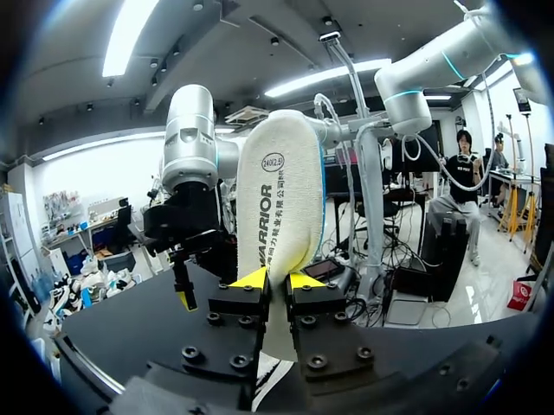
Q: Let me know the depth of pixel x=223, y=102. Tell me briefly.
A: 4.49 m, roughly.
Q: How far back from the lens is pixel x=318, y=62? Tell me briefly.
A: The depth is 3.04 m.
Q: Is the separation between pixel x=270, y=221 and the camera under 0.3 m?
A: yes
